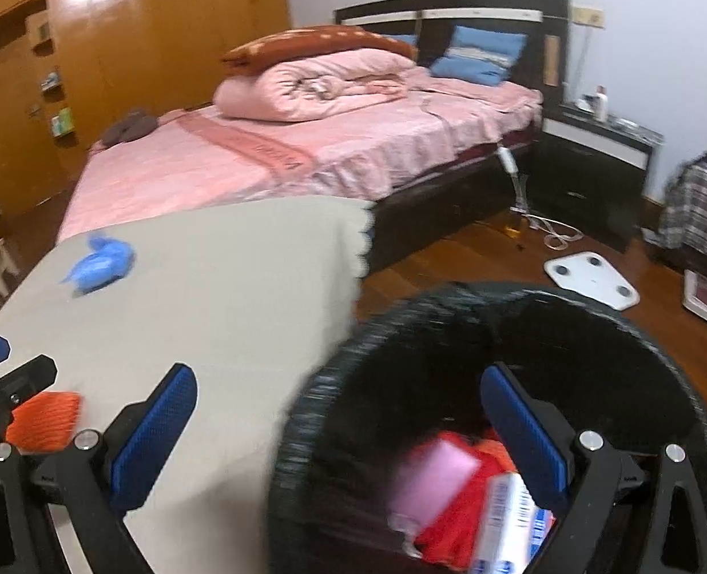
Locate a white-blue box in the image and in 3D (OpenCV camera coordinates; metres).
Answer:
(504, 531), at (0.118, 0.190, 0.203)

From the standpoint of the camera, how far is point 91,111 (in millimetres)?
2119

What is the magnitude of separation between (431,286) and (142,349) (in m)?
0.910

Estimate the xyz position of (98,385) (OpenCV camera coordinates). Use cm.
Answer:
(-24.0, 9.7, 25.9)

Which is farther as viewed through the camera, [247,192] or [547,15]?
[547,15]

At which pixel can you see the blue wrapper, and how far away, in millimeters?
(101, 262), 365 millimeters

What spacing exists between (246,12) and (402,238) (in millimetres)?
2971

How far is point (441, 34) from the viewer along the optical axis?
1.583 m

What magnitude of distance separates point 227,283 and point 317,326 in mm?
120

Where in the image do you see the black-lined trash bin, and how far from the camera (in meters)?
(414, 382), 0.271 meters

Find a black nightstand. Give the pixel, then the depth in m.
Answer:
[596,154], 1.013 m

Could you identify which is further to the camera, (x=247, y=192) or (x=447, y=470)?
(x=247, y=192)

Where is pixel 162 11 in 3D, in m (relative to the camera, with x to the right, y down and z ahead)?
(-1.643, -2.388, 1.995)

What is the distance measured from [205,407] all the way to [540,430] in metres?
0.242

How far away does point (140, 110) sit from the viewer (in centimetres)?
154.6

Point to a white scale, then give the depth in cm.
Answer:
(593, 279), 99.2 cm

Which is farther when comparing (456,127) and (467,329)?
(456,127)

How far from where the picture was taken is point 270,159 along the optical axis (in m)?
0.850

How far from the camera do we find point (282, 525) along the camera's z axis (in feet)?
0.487

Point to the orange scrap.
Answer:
(44, 419)

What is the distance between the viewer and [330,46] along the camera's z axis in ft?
3.355

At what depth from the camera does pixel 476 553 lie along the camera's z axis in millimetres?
209

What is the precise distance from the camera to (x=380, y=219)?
3.414 ft
